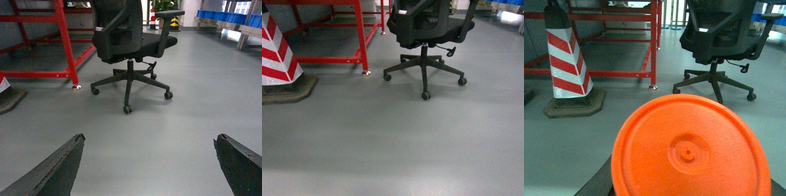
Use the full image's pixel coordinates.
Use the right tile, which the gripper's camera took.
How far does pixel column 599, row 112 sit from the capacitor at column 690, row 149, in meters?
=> About 1.122 m apart.
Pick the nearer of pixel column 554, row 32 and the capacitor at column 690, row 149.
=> The capacitor at column 690, row 149.
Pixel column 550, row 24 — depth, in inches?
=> Depth: 35.4 in.
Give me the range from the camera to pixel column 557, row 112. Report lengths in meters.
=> Somewhere near 1.051 m.
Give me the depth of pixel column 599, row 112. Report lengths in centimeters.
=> 111.3 cm or so.
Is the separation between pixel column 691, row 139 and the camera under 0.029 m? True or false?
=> False
